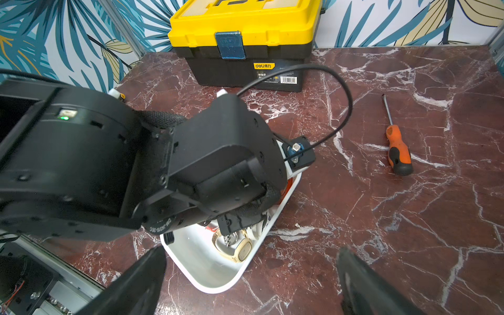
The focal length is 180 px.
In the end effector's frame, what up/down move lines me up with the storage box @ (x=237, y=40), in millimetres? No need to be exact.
125 up
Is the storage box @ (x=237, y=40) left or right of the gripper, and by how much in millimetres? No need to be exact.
27 to the left
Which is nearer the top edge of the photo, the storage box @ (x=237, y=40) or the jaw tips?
the storage box @ (x=237, y=40)
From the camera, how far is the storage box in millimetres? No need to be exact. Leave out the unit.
392
